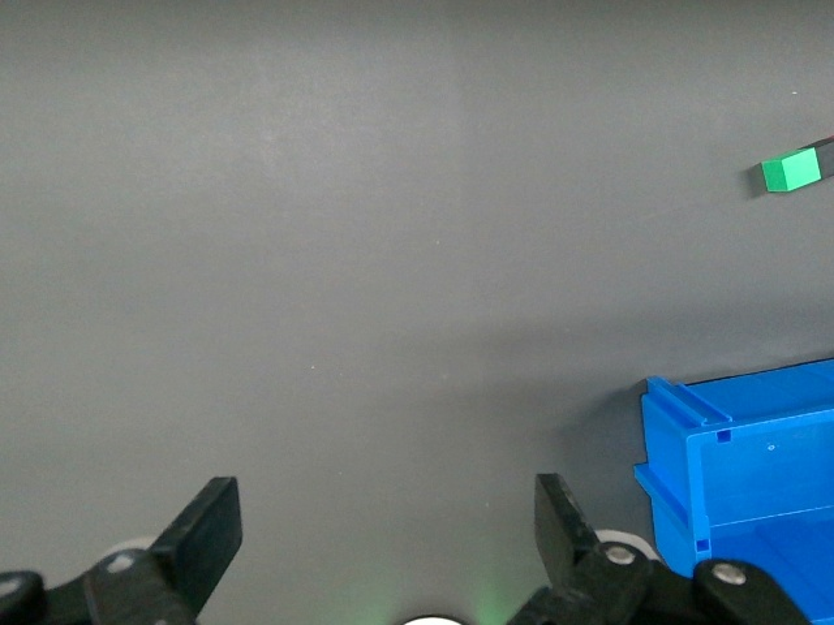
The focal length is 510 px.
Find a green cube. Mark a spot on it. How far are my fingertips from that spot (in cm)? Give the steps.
Where the fingertips would meet: pixel (389, 508), depth ≈ 16.4 cm
Green cube: pixel (791, 169), depth ≈ 52.9 cm
Forward = object depth - fingertip depth = 52.9 - 16.4 = 36.5 cm
Right of the fingertips ≈ 40.2 cm
Down from the fingertips ≈ -21.9 cm
Straight-line distance = √(forward² + right² + down²) = √(36.5² + 40.2² + (-21.9)²) = 58.5 cm
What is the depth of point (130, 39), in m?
0.531
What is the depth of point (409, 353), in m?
0.608
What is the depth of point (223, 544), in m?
0.139
